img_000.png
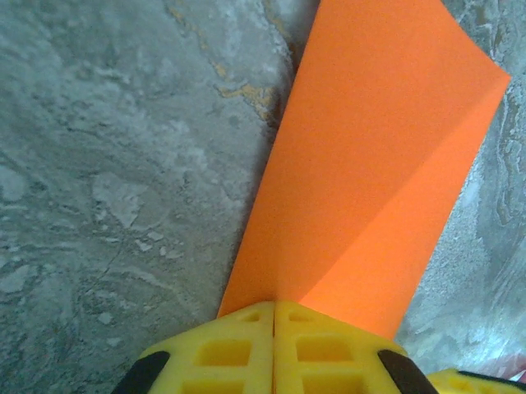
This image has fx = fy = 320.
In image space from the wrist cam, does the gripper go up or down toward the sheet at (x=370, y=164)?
Up.

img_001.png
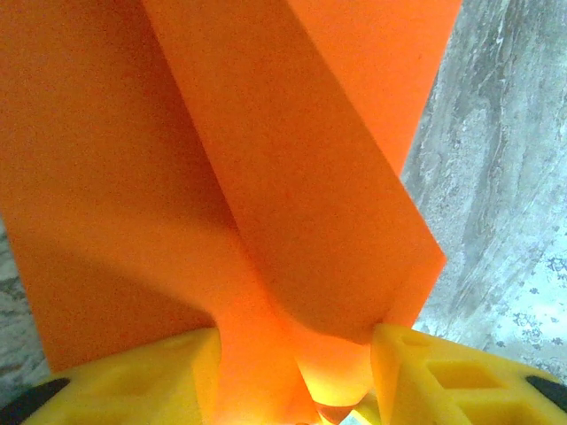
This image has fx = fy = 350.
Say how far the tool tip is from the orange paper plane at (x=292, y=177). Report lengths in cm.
~4.7 cm.

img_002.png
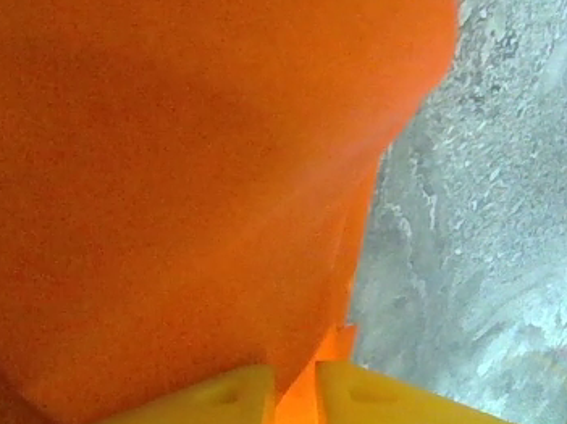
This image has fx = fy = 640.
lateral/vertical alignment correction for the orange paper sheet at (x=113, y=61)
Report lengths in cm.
1.5 cm left, then 5.6 cm up.

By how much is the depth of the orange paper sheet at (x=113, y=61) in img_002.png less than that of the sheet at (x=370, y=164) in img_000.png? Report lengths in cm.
3.8 cm.

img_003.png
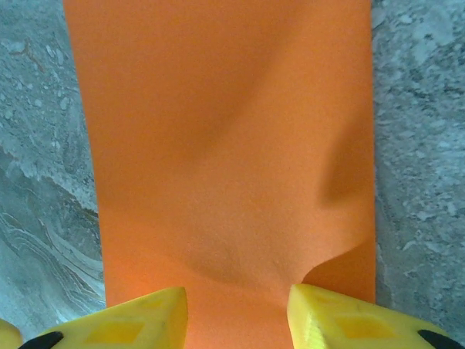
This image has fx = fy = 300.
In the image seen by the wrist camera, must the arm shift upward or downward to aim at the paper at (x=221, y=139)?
Up.

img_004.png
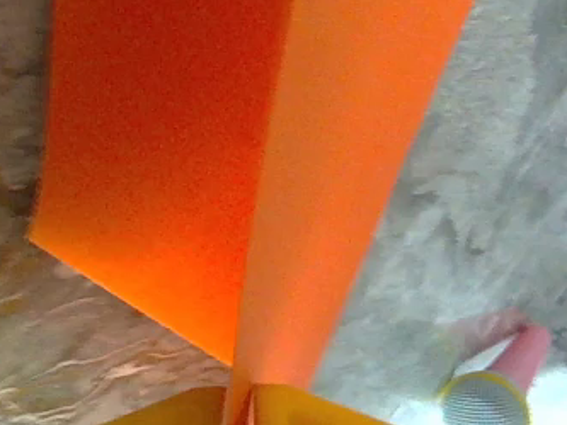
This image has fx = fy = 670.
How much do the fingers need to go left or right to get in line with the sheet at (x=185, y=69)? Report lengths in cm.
0.6 cm left.

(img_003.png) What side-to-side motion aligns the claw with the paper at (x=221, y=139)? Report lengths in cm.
0.6 cm left.

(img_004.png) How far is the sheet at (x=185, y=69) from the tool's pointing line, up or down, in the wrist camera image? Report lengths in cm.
5.0 cm up.

